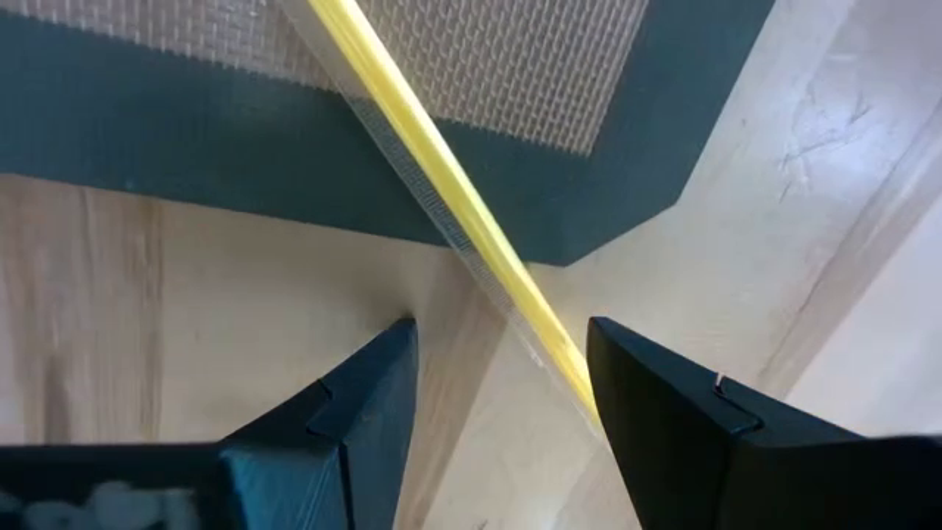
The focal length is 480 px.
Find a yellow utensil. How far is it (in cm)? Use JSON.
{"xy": [443, 208], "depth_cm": 9.5}
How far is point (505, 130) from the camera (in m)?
0.091
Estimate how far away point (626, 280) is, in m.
0.114
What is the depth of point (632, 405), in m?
0.084
